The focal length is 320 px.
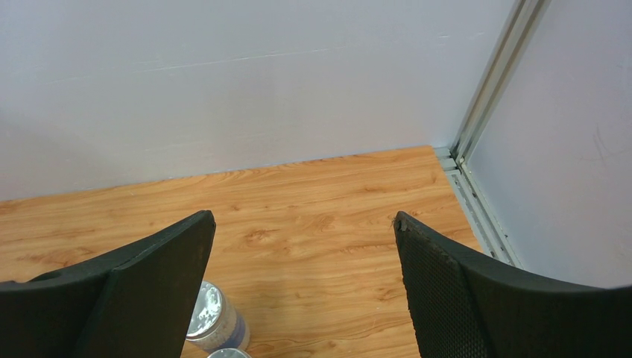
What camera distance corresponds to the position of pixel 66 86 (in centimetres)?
44.9

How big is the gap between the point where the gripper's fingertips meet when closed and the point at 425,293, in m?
0.064

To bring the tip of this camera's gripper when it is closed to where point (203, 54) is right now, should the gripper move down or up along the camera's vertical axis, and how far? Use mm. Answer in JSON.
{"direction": "up", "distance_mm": 188}

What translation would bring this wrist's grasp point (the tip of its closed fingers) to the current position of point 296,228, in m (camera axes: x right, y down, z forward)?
(-0.022, 0.069, 0.401)

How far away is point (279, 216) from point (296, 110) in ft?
0.610

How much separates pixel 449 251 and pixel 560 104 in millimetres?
451

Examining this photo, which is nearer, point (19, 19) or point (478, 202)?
point (19, 19)

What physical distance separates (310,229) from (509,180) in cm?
35.2

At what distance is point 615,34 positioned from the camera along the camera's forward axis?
341 mm

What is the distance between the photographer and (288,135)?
58.3 cm

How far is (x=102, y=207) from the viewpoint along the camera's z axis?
0.592 metres

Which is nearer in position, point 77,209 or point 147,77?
point 147,77

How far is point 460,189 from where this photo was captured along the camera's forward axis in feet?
2.012

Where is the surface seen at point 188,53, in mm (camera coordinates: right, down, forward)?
(-170, -169, 437)

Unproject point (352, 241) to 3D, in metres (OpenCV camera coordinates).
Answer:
(0.066, 0.107, 0.531)

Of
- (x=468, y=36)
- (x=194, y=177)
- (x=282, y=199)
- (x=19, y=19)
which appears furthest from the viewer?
(x=194, y=177)

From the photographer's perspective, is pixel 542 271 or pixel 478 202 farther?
pixel 478 202

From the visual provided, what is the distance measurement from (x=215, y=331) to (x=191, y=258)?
0.809 feet

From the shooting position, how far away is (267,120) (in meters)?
0.549

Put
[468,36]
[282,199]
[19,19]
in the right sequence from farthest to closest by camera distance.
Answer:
[282,199]
[468,36]
[19,19]

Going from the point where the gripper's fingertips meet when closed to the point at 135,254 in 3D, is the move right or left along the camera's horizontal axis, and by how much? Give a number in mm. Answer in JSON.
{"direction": "left", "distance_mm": 46}

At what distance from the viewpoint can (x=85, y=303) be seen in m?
0.069

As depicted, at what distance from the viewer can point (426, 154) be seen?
2.096ft

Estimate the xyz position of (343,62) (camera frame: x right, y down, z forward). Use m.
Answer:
(0.046, -0.172, 0.481)

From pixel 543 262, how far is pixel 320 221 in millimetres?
355

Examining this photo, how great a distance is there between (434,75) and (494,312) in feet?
1.716

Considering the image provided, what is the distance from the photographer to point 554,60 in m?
0.419
